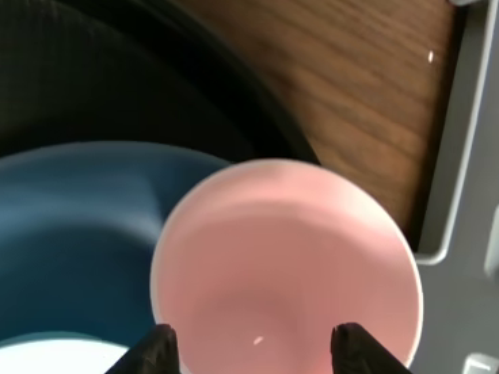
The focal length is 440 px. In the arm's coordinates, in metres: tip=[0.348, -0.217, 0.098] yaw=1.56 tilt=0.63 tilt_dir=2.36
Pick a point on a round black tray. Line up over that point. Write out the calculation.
Round black tray: pixel (4, 49)
Spot straight below the gripper: (143, 265)
Gap right in the image ~ -0.053 m
Gap up in the image ~ 0.083 m
Image right, in the arm's axes = (cos(yaw), sin(yaw)) = (cos(1.56), sin(1.56)) = (0.011, 1.000)
Image up, in the arm's axes = (-sin(yaw), cos(yaw)) = (-1.000, 0.011)
Move = gap right * image right + gap up * image up = -0.053 * (0.011, 1.000) + 0.083 * (-1.000, 0.011) = (-0.084, -0.052) m
Target = tip + move = (0.348, -0.217) + (-0.084, -0.052) = (0.264, -0.269) m
Length of the move = sqrt((-0.084)**2 + (-0.052)**2) = 0.099 m
Lined up before the move (within 0.02 m)? 0.099 >= 0.02, so no
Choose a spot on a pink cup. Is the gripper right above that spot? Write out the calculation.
Pink cup: pixel (285, 263)
Spot straight below the gripper: (143, 265)
Gap right in the image ~ 0.034 m
Gap up in the image ~ 0.007 m
Image right, in the arm's axes = (cos(yaw), sin(yaw)) = (cos(1.56), sin(1.56)) = (0.011, 1.000)
Image up, in the arm's axes = (-sin(yaw), cos(yaw)) = (-1.000, 0.011)
Move = gap right * image right + gap up * image up = 0.034 * (0.011, 1.000) + 0.007 * (-1.000, 0.011) = (-0.007, 0.034) m
Target = tip + move = (0.348, -0.217) + (-0.007, 0.034) = (0.341, -0.183) m
Length of the move = sqrt((-0.007)**2 + 0.034**2) = 0.035 m
Lined up (within 0.02 m)? 0.035 >= 0.02, so no
